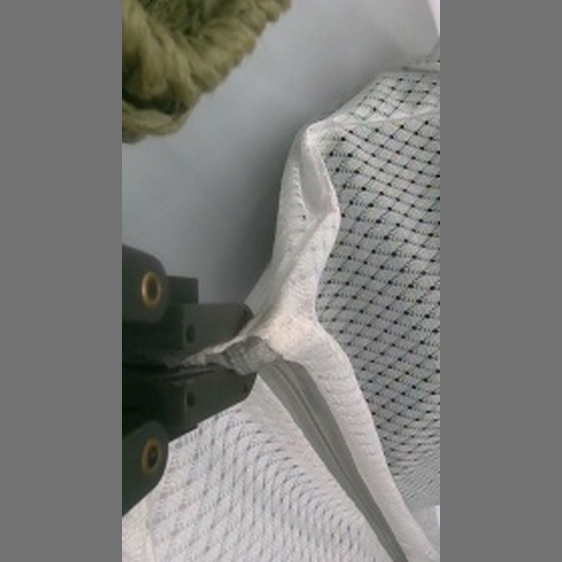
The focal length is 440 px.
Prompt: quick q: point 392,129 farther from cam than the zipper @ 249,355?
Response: yes

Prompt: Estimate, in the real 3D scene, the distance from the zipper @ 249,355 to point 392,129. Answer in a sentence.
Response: They're about 16 cm apart.

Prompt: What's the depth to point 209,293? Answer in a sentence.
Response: It's about 21 cm away.

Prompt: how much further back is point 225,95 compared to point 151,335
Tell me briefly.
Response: 13 cm farther.

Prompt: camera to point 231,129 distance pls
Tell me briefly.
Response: About 21 cm.

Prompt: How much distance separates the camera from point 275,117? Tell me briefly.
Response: Estimated at 23 cm.

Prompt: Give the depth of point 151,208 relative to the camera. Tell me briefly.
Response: Depth: 18 cm.

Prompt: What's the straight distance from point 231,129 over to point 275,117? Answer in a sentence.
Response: They're about 3 cm apart.

